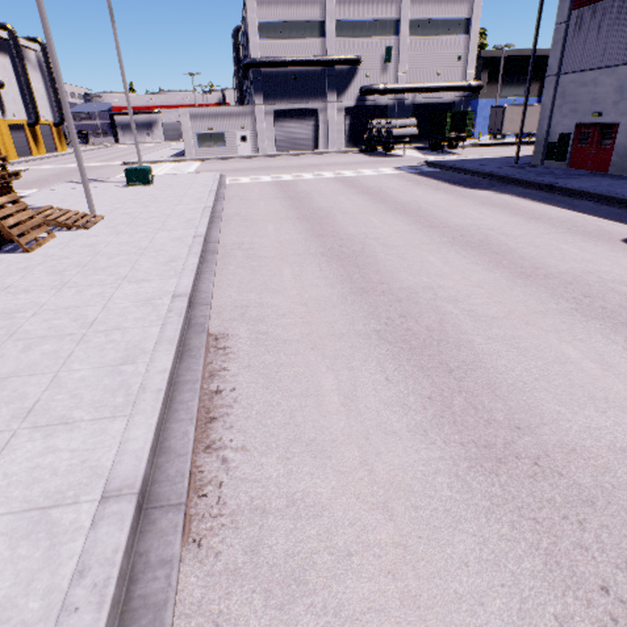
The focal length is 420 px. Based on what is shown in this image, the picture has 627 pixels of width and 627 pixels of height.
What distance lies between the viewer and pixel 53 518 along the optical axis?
3633 mm

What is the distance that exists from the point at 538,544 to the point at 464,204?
1575 centimetres

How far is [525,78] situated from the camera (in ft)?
195

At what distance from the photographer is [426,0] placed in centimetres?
4461

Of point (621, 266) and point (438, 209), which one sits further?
point (438, 209)

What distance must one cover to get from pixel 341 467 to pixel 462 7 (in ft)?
182

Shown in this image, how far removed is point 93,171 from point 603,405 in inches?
1688

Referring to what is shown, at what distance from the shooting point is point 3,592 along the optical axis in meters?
3.05

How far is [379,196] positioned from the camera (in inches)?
782

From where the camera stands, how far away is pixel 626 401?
5.29m

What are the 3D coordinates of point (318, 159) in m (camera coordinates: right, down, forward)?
(0.48, -14.62, 40.18)

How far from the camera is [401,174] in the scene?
2738 cm

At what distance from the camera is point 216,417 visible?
527cm

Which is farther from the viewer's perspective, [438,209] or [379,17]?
[379,17]

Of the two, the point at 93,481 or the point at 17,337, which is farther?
the point at 17,337

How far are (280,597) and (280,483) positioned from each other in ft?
3.74

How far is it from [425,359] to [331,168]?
92.6 ft

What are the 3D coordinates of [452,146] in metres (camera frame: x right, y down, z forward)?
(14.47, -17.35, 44.16)

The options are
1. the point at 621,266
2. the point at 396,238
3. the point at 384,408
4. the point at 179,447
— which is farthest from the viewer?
the point at 396,238

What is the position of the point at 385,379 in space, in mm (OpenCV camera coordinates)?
(1013, 925, 5920)

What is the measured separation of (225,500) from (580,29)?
96.6ft

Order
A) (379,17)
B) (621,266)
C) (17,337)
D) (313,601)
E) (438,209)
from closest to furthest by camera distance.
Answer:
1. (313,601)
2. (17,337)
3. (621,266)
4. (438,209)
5. (379,17)

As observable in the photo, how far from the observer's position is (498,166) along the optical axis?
26936mm
